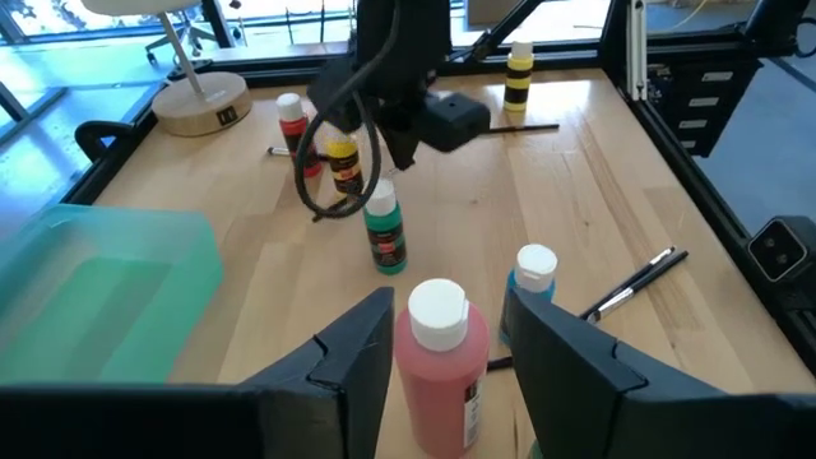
Q: State whether the blue paint bottle near (x=531, y=276) appears left or right of the gripper.
A: Right
Q: How much should the hand move up or down, in its own frame, to line up with the pink bottle near (x=443, y=335)?
A: Down 2.0 inches
Q: How far does the hand need to go straight ahead to be even with the blue paint bottle near (x=531, y=276)?
A: About 6.1 inches
